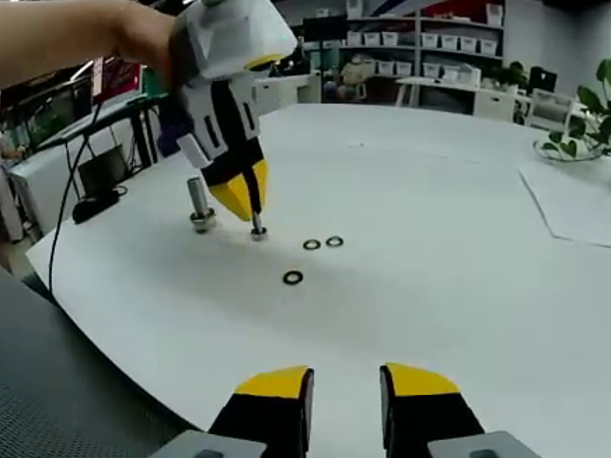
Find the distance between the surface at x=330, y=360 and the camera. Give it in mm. about 197 millimetres
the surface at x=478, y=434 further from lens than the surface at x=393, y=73 no
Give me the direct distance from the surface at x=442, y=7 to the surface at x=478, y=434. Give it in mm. about 5814 millimetres
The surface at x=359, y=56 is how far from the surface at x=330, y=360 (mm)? about 5732 millimetres
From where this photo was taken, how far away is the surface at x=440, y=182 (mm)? about 436 millimetres
